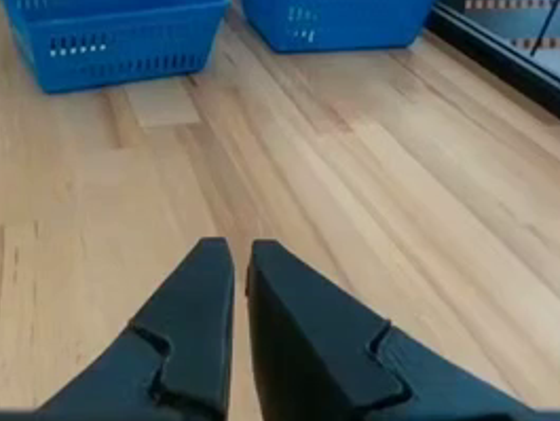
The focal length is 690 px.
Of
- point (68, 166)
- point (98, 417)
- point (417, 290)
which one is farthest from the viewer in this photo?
point (68, 166)

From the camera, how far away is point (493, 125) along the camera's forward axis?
0.49 metres

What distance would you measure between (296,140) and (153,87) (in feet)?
0.38

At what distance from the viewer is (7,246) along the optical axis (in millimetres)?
323

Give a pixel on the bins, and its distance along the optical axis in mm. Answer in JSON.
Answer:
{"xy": [113, 22], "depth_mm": 441}

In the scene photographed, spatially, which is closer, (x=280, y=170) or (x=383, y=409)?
(x=383, y=409)

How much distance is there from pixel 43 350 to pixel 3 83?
25.8 cm

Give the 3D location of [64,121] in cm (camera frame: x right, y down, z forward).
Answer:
(-14.0, -5.7, 42.8)

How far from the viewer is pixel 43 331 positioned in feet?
0.93

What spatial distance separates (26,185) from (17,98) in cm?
11.0

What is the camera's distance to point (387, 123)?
0.47 m

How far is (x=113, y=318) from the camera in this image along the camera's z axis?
0.971ft

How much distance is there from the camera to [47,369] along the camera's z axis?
26.8cm

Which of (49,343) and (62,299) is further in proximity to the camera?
(62,299)

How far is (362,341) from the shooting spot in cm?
7.6

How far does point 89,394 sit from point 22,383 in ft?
0.73

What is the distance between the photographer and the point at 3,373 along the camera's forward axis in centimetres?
26.3

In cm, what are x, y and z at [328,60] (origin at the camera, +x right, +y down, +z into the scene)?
(3.7, -12.1, 55.5)
